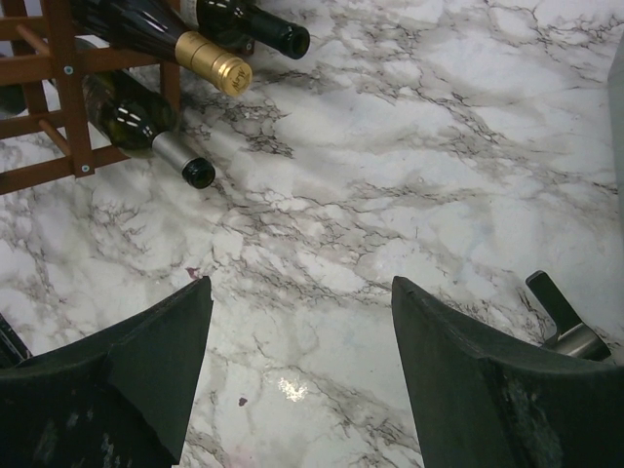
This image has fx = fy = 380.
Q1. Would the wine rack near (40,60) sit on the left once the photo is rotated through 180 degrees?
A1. no

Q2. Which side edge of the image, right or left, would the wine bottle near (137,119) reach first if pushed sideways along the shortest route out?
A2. left

